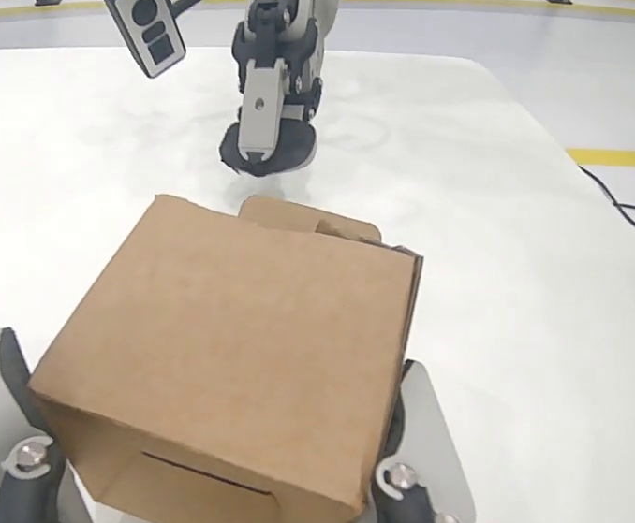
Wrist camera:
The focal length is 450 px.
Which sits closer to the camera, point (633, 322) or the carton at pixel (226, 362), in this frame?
The carton at pixel (226, 362), I think.

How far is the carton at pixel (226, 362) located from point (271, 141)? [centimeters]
About 20.0 cm.

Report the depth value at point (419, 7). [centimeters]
I'd say 285.9 cm.

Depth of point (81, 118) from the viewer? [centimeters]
About 38.5 cm.

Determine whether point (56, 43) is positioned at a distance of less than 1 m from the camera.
no

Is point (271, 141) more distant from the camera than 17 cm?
yes

